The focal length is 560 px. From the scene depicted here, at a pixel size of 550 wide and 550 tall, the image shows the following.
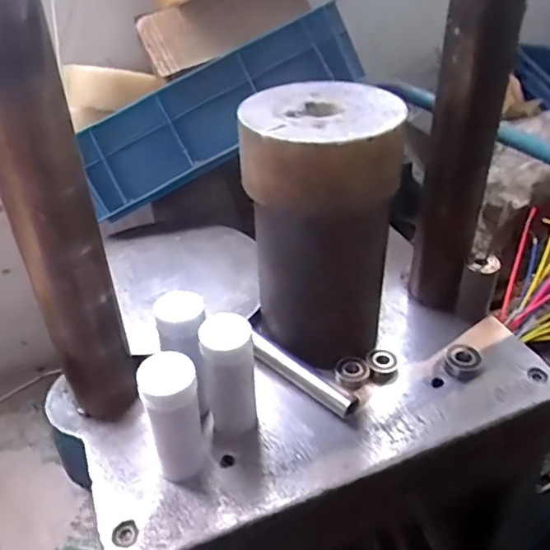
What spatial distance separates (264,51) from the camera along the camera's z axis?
2.504 feet

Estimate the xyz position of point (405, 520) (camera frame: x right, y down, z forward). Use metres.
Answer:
(0.190, 0.357, 0.820)

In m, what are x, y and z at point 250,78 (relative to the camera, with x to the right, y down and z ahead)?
(-0.033, -0.265, 0.760)

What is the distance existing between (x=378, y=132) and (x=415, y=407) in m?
0.271

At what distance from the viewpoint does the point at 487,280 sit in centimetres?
61.9

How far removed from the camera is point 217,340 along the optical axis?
45.9cm

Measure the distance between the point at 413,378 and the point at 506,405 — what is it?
9.2 centimetres

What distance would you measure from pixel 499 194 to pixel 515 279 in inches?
4.95

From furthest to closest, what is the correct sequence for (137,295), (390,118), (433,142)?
(137,295) > (433,142) > (390,118)

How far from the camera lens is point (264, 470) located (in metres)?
0.502

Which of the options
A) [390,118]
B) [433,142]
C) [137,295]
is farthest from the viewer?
[137,295]

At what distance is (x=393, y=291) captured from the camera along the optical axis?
700 mm

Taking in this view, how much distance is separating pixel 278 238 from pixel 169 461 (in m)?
0.221

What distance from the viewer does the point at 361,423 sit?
21.27 inches

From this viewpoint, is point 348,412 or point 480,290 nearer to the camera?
point 348,412

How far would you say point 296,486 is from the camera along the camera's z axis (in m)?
0.484

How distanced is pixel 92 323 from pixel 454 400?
0.352m

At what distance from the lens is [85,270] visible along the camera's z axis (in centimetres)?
47.5

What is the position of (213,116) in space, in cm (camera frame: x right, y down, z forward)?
(-8.3, -21.5, 76.5)

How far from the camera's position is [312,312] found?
57.5 cm

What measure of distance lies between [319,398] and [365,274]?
0.421 ft

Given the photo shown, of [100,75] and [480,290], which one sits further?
[100,75]

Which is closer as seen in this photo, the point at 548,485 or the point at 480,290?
the point at 480,290
